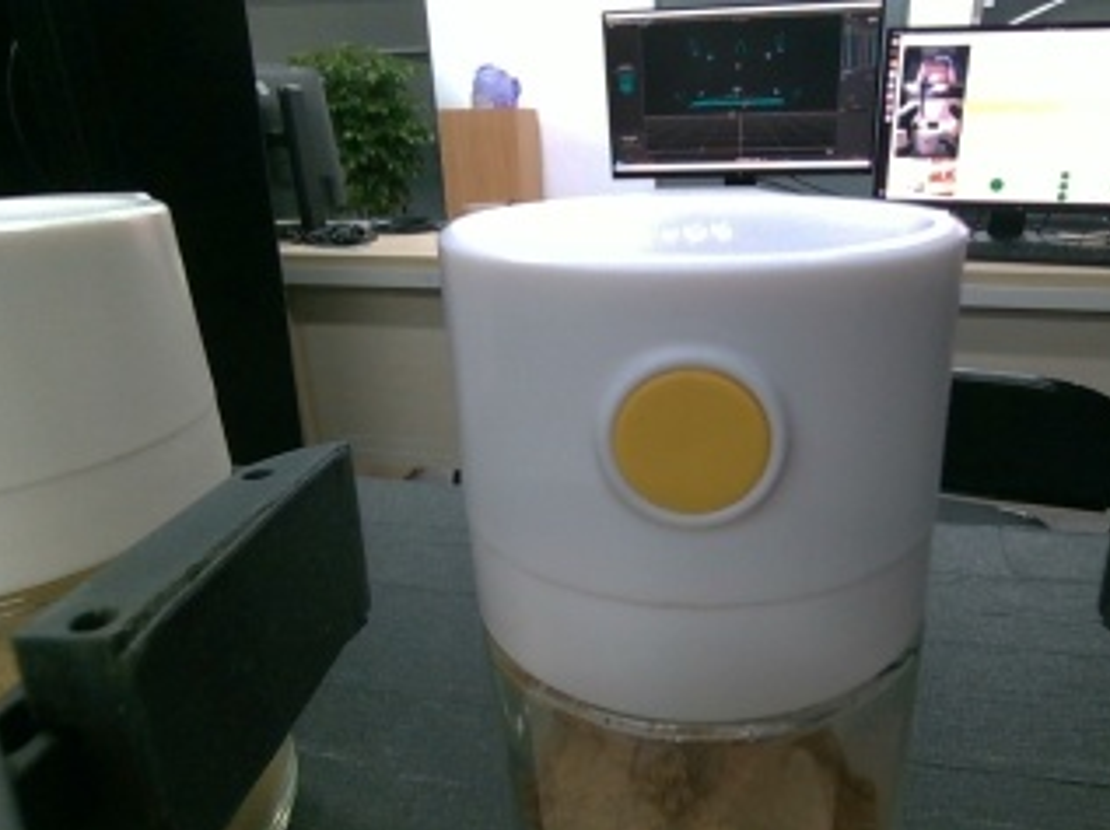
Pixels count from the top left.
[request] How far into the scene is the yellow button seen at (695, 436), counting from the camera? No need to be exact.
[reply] 7cm
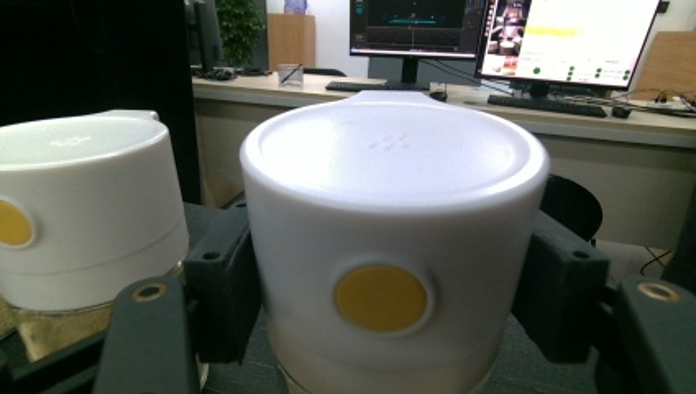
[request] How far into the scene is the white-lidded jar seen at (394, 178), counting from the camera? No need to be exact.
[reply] 6cm
